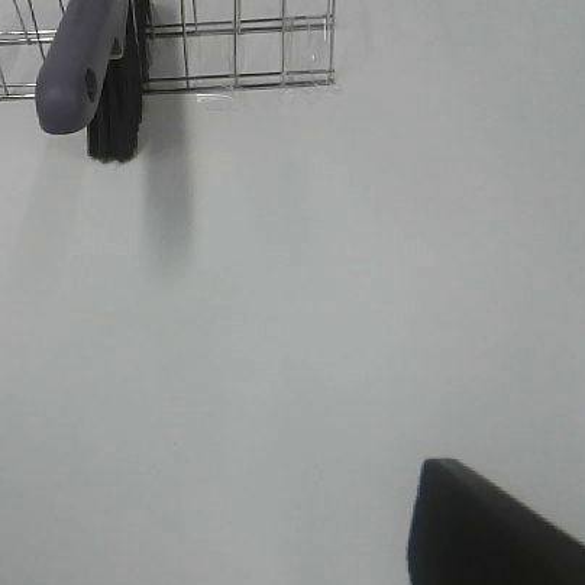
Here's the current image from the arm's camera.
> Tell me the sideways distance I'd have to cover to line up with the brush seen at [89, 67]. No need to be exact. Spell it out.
Left: four centimetres
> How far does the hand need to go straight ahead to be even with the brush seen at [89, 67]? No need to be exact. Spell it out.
Twenty-eight centimetres
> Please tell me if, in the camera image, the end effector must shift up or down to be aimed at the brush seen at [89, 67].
Up
